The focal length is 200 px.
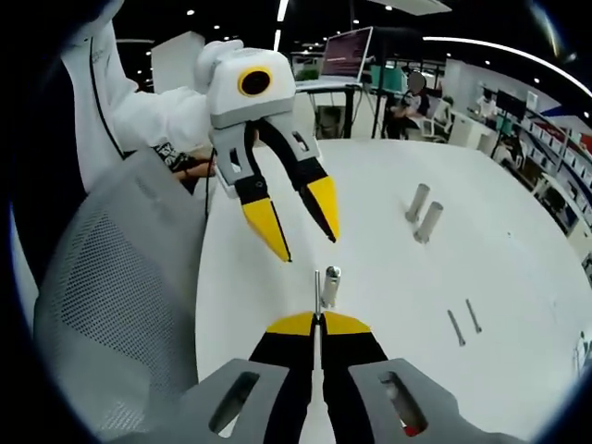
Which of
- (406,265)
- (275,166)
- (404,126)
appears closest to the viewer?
(406,265)

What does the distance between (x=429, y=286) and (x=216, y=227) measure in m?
0.319

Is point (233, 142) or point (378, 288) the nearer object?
point (233, 142)

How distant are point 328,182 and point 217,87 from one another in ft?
0.385

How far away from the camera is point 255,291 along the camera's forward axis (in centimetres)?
21.3

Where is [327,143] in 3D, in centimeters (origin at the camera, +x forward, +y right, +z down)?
(53.4, 5.9, -24.0)

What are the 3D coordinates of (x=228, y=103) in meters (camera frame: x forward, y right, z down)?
(0.125, -0.062, -0.098)

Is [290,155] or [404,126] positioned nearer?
[290,155]

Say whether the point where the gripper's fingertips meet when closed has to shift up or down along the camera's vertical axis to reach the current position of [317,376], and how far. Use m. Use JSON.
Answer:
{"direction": "down", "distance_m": 0.078}

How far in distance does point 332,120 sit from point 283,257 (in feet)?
8.697

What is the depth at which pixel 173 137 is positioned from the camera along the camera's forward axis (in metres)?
0.198

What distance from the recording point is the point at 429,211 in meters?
0.234

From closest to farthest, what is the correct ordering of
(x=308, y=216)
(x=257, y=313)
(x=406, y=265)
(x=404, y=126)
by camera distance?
1. (x=257, y=313)
2. (x=406, y=265)
3. (x=308, y=216)
4. (x=404, y=126)

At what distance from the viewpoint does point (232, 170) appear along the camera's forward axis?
140mm

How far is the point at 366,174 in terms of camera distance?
0.406 m

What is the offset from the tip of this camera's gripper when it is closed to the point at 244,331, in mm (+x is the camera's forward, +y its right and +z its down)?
(52, -69, 47)

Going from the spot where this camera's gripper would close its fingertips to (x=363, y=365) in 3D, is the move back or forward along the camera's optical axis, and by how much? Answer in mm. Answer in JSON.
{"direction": "back", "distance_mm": 70}

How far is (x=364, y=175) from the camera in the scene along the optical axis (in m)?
0.401

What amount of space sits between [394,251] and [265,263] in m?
0.175

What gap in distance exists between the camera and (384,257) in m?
0.247

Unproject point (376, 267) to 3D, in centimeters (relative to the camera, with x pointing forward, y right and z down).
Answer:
(23.5, 8.8, 5.2)

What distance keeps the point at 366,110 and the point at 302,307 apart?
7.067ft

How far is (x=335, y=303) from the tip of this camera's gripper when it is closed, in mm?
84

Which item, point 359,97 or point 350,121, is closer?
point 350,121

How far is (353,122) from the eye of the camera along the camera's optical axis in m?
1.906

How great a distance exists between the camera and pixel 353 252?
254 millimetres

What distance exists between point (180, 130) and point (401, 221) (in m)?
0.351
